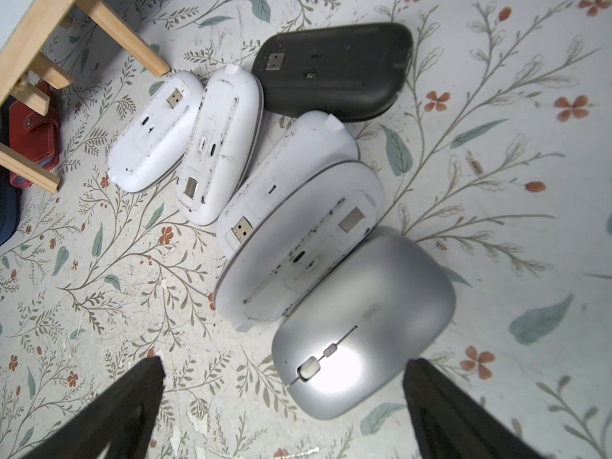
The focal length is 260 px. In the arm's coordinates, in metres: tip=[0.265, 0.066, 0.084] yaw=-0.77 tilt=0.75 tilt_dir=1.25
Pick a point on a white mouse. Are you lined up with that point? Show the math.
White mouse: at (219, 150)
Spot straight below the gripper: (323, 341)
Error right in the picture ≈ -0.068 m
Error up in the picture ≈ 0.115 m
Picture right, in the arm's axes = (cos(yaw), sin(yaw)) = (cos(-0.77), sin(-0.77)) = (0.718, -0.696)
Picture up, in the arm's axes = (-sin(yaw), cos(yaw)) = (0.696, 0.718)
Move = error right · picture right + error up · picture up = -0.068 · (0.718, -0.696) + 0.115 · (0.696, 0.718) = (0.031, 0.130) m
Goal = tip + move = (0.265, 0.066) + (0.031, 0.130) = (0.296, 0.196) m
Length of the move = √(0.031² + 0.130²) = 0.134 m
Lined up (within 0.02 m)? 0.134 ≥ 0.02, so no
